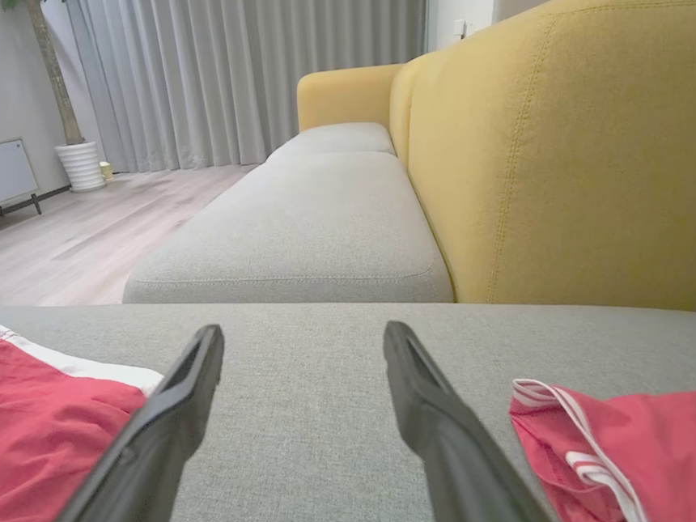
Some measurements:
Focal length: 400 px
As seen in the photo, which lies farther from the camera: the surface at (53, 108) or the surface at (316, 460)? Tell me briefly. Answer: The surface at (53, 108) is further away.
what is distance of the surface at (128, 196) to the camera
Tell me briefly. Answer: 9.5 feet, roughly.
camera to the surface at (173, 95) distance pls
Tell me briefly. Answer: I'd estimate 12.0 feet.
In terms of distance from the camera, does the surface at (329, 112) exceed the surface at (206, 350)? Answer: Yes.
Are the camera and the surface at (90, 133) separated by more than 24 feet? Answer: No.
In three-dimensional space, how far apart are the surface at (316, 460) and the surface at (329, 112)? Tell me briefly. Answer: Approximately 9.2 feet.
